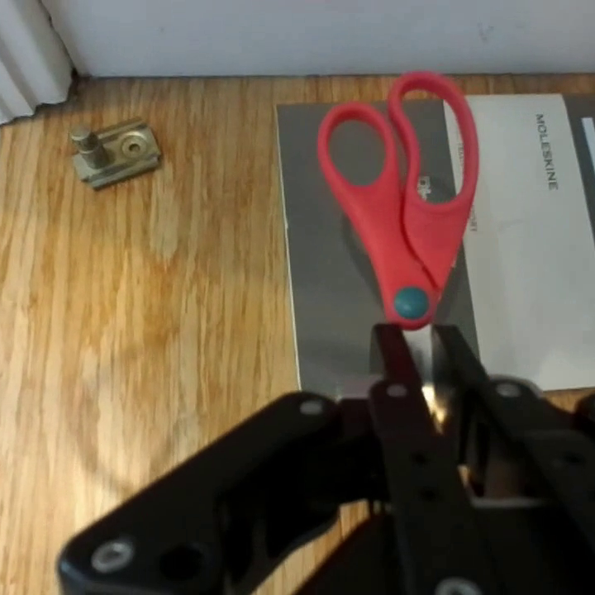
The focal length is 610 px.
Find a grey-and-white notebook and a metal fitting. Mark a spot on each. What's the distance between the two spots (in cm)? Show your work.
Grey-and-white notebook: pixel (545, 305), depth ≈ 24.6 cm
Metal fitting: pixel (116, 153), depth ≈ 25.4 cm
Offset across the image ≈ 18.7 cm
Depth offset = 25.4 - 24.6 = 0.8 cm
Total distance = sqrt(offset across the image^2 + depth offset^2) = sqrt(18.7^2 + 0.8^2) = 18.7 cm
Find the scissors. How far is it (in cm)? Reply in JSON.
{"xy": [374, 207], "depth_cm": 18.5}
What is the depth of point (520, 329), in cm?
24.2
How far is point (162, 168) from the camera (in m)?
0.256
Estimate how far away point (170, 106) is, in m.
0.265
